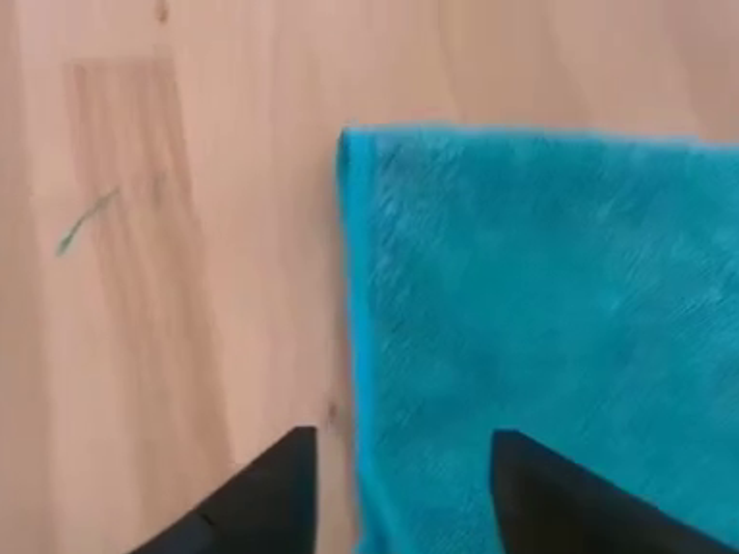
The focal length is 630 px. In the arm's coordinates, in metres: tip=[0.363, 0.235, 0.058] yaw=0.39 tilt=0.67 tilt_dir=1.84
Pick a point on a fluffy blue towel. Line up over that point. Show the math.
Fluffy blue towel: at (678, 305)
Where the gripper would land: (376, 484)
Error right in the picture ≈ 0.098 m
Error up in the picture ≈ 0.057 m
Picture right, in the arm's axes = (cos(yaw), sin(yaw)) = (cos(0.39), sin(0.39)) = (0.925, 0.380)
Picture up, in the arm's axes = (-sin(yaw), cos(yaw)) = (-0.380, 0.925)
Move = error right × picture right + error up × picture up = 0.098 × (0.925, 0.380) + 0.057 × (-0.380, 0.925) = (0.069, 0.090) m
Goal = tip + move = (0.363, 0.235) + (0.069, 0.090) = (0.432, 0.325) m
Distance to move = √(0.069² + 0.090²) = 0.113 m
Lined up before the move (within 0.02 m)? 0.113 ≥ 0.02, so no
